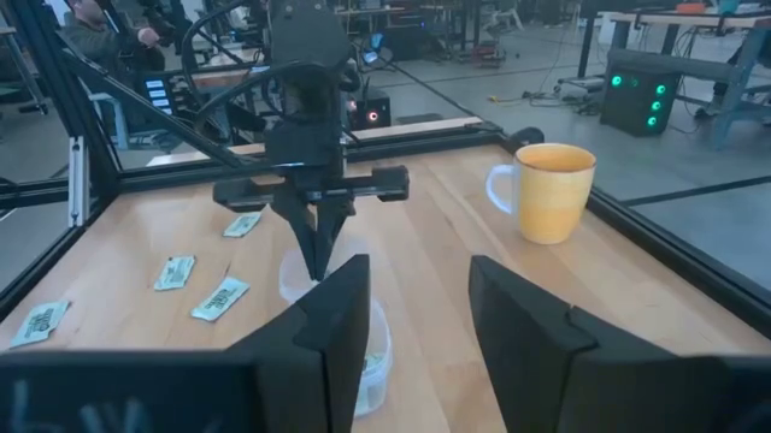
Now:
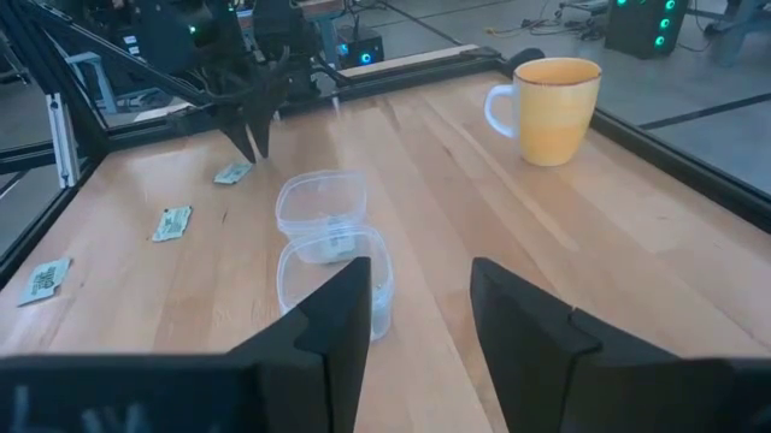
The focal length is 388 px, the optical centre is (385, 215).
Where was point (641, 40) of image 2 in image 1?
[634, 119]
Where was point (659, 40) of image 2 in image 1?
[651, 120]
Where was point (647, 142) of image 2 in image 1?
[639, 228]
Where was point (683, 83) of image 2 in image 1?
[675, 162]
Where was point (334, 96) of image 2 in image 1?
[344, 158]
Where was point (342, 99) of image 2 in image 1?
[351, 160]
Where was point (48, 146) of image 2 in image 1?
[63, 183]
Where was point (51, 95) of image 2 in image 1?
[74, 138]
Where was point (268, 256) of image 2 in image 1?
[267, 315]
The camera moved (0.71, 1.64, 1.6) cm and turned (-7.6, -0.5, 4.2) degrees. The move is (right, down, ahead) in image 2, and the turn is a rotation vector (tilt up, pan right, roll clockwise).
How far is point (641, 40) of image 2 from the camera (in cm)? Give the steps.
In image 1: (634, 119)
Lens distortion: small
Corrected for the turn = (634, 119) rotated by (7.6, 0.5, -4.2) degrees = (641, 42)
Disparity in y = 42 - 40 = 2 px, too small to triangulate
Depth: about 340.7 cm
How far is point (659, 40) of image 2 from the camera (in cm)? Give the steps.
In image 1: (651, 120)
Lens distortion: small
Corrected for the turn = (651, 120) rotated by (7.6, 0.5, -4.2) degrees = (659, 42)
Disparity in y = 42 - 40 = 2 px, too small to triangulate
Depth: about 334.6 cm
